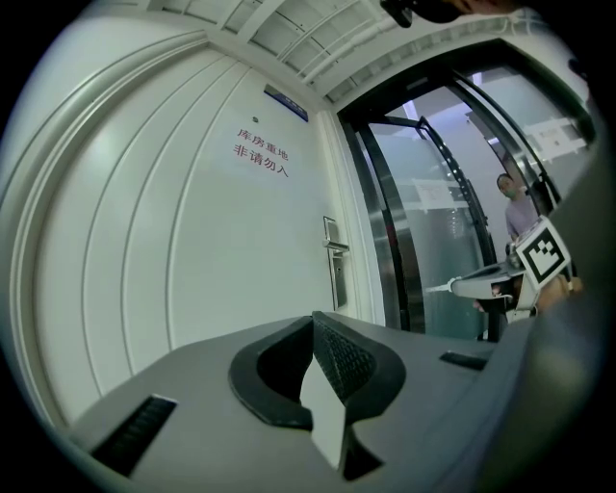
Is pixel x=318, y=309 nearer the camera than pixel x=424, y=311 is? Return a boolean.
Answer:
True
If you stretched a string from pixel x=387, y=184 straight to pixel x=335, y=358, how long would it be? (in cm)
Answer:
103.1 cm.
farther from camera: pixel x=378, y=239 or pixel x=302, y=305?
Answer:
Pixel x=378, y=239.
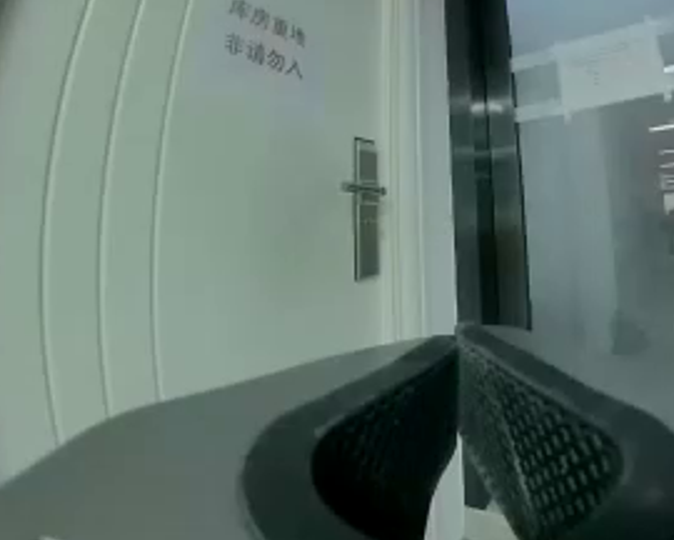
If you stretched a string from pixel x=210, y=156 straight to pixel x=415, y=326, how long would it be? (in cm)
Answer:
62.1 cm.
